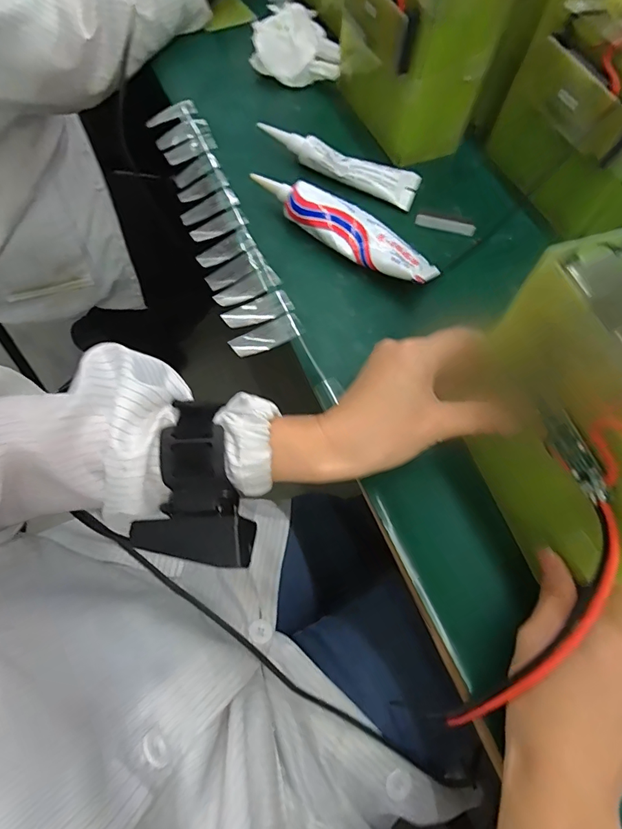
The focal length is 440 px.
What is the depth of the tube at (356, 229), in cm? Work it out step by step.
Opposite edges: (254, 174), (426, 283)
Physical size ≈ 17.3 cm
Size in the image = sqrt((426 - 254)^2 + (283 - 174)^2) = 204 px
Distance from the camera = focal length * physical size / size in the image = 440 * 17.3 / 204 = 37.3 cm
